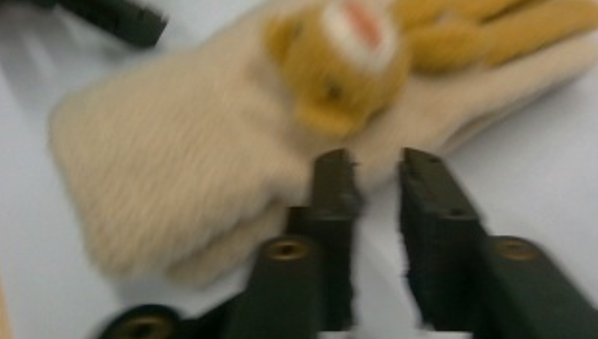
| farther from lens, the surface at <108, 23> or the surface at <92, 322> | the surface at <108, 23> |
| estimated 3D distance, the surface at <294, 89> to the surface at <41, 232> | 11.5 cm |
| camera range to the surface at <280, 58> | 13.0 cm |
| closer one (the surface at <294, 89>, the surface at <41, 232>) | the surface at <294, 89> |
| 3D distance between the surface at <280, 58> and the surface at <92, 322> | 10.7 cm |
| the surface at <480, 23> z distance from camera | 15.8 cm |
| sensor-to-surface at <372, 240> distance | 14.0 cm |
